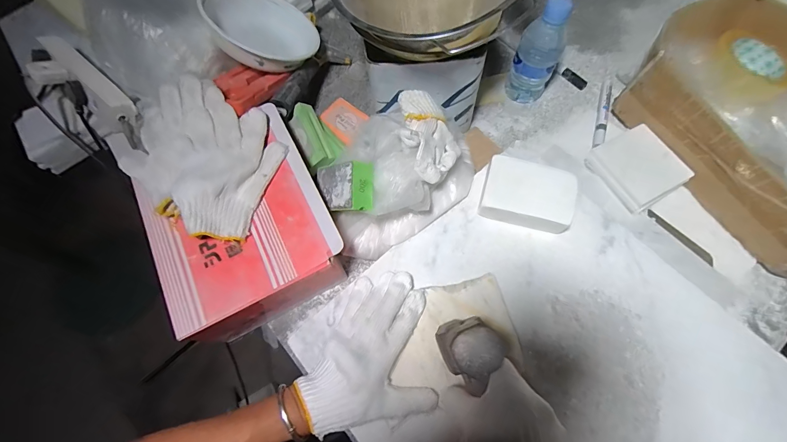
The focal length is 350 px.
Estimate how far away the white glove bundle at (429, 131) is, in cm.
43.5
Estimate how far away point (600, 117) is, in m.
0.539
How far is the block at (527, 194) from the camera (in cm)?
44.9
